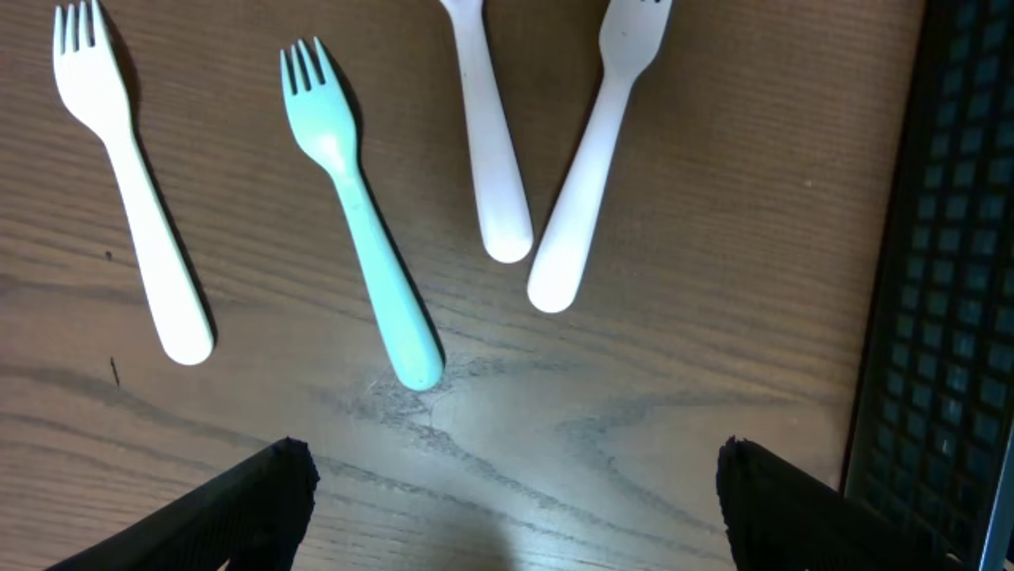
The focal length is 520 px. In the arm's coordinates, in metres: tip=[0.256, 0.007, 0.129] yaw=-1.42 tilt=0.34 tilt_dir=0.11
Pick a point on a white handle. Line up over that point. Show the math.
White handle: pixel (555, 279)
Where the gripper would land: (504, 323)
Offset right in the picture ≈ 0.022 m
Offset up in the picture ≈ 0.021 m
Picture right, in the arm's axes = (cos(yaw), sin(yaw)) = (cos(-1.42), sin(-1.42)) = (0.150, -0.989)
Picture up, in the arm's axes = (-sin(yaw), cos(yaw)) = (0.989, 0.150)
Move = offset right × picture right + offset up × picture up = 0.022 × (0.150, -0.989) + 0.021 × (0.989, 0.150) = (0.024, -0.019) m
New position = tip + move = (0.256, 0.007) + (0.024, -0.019) = (0.280, -0.012) m
Length of the move = √(0.024² + (-0.019)²) = 0.031 m
Lined up to begin with (within 0.02 m)? 0.031 ≥ 0.02, so no
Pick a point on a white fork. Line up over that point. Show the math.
White fork: pixel (89, 81)
Where the gripper would land: (504, 323)
Offset right in the picture ≈ -0.173 m
Offset up in the picture ≈ 0.101 m
Picture right, in the arm's axes = (cos(yaw), sin(yaw)) = (cos(-1.42), sin(-1.42)) = (0.150, -0.989)
Picture up, in the arm's axes = (-sin(yaw), cos(yaw)) = (0.989, 0.150)
Move = offset right × picture right + offset up × picture up = -0.173 × (0.150, -0.989) + 0.101 × (0.989, 0.150) = (0.074, 0.186) m
New position = tip + move = (0.256, 0.007) + (0.074, 0.186) = (0.330, 0.193) m
Length of the move = √(0.074² + 0.186²) = 0.200 m
Lined up to begin with (within 0.02 m)? 0.200 ≥ 0.02, so no
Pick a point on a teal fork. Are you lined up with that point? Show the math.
Teal fork: pixel (322, 121)
Where the gripper would land: (504, 323)
Offset right in the picture ≈ -0.076 m
Offset up in the picture ≈ 0.086 m
Picture right, in the arm's axes = (cos(yaw), sin(yaw)) = (cos(-1.42), sin(-1.42)) = (0.150, -0.989)
Picture up, in the arm's axes = (-sin(yaw), cos(yaw)) = (0.989, 0.150)
Move = offset right × picture right + offset up × picture up = -0.076 × (0.150, -0.989) + 0.086 × (0.989, 0.150) = (0.074, 0.088) m
New position = tip + move = (0.256, 0.007) + (0.074, 0.088) = (0.330, 0.095) m
Length of the move = √(0.074² + 0.088²) = 0.115 m
Lined up (within 0.02 m)? 0.115 ≥ 0.02, so no
